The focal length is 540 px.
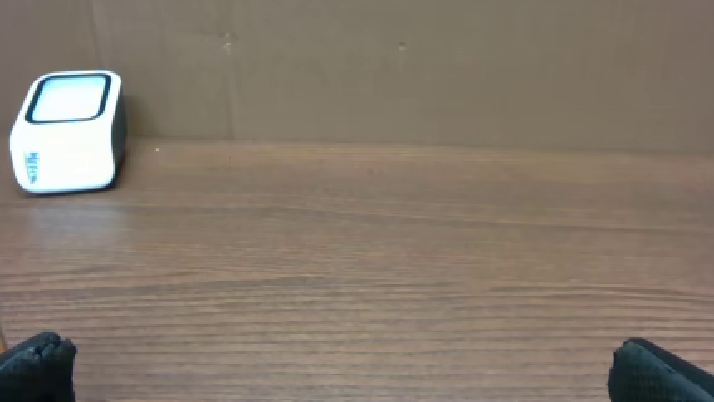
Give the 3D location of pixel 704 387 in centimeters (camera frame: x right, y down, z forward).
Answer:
(4.8, 2.6, 7.6)

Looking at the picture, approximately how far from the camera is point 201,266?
421 millimetres

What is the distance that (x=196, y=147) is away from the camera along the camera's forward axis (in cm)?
61.8

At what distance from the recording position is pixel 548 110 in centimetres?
59.9

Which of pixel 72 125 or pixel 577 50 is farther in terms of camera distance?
pixel 577 50

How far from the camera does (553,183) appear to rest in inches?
21.50

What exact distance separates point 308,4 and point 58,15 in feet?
0.919

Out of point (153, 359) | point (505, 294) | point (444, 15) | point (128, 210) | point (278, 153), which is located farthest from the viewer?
point (278, 153)

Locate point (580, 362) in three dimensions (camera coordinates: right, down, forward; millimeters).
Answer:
(138, 99, 338)

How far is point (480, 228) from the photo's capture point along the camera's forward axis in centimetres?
47.2

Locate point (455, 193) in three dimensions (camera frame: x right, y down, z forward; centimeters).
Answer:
(9.6, -0.8, 52.6)

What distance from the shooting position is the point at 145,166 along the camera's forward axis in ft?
1.880

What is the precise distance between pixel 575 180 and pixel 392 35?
24.3 cm

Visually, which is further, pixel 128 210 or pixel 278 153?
pixel 278 153

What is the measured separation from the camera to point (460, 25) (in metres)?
0.559

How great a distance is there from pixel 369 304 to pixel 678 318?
0.697 feet

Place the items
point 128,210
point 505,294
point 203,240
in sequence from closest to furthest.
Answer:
point 505,294
point 203,240
point 128,210

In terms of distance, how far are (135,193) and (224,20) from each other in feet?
0.680

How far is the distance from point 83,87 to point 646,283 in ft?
1.788

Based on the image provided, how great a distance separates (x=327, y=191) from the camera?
52.8 cm

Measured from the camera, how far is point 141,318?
37.0cm

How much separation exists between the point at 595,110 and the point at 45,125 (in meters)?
0.567

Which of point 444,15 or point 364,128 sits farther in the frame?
point 364,128
